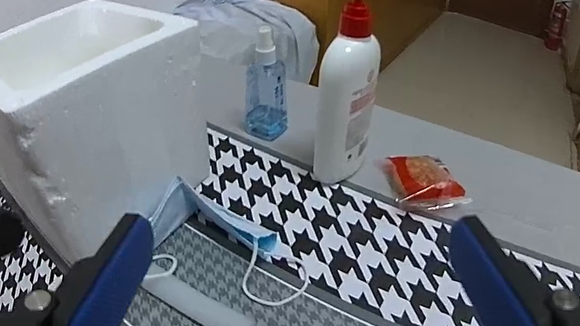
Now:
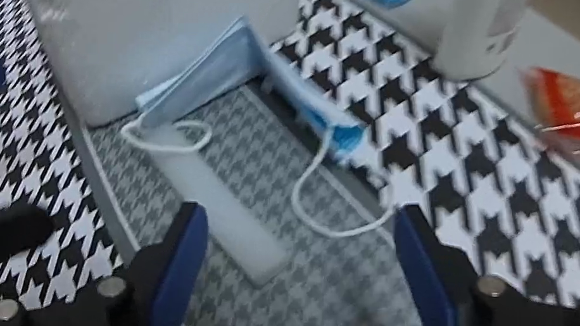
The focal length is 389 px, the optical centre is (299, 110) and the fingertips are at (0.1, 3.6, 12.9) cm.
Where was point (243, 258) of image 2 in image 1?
out of view
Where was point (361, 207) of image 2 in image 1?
[288, 283]
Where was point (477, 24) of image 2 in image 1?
[336, 144]
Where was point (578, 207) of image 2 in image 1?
[439, 243]
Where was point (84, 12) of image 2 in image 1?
[77, 193]
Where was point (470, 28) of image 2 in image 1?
[332, 147]
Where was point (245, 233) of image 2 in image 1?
[221, 317]
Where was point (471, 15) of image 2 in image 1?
[331, 139]
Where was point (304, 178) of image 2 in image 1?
[247, 275]
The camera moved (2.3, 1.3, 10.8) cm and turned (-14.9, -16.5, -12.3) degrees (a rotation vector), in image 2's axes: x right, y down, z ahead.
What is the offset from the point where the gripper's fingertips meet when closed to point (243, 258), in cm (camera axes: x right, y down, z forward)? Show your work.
In image 1: out of view, so can't triangulate
Depth ≈ 16.6 cm
Right of the camera ≈ -2.6 cm
Down from the camera ≈ 6.7 cm
From the fingertips = (right, down, depth) - fingertips = (-2.6, 6.7, 16.6) - (0.1, 3.6, 12.9) = (-2.7, 3.1, 3.7) cm
Between the fingers? no
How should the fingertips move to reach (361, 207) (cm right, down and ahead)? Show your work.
In image 1: (288, 283)
Lens distortion: too large to triangulate
Depth ≈ 19.2 cm
Right of the camera = (x - centre x) × depth / focal length = (361 - 299) × 19.2 / 389 = 3.1 cm
Down from the camera = (y - centre y) × depth / focal length = (207 - 110) × 19.2 / 389 = 4.8 cm
From the fingertips = (right, down, depth) - fingertips = (3.1, 4.8, 19.2) - (0.1, 3.6, 12.9) = (3.0, 1.2, 6.3) cm
Between the fingers? no
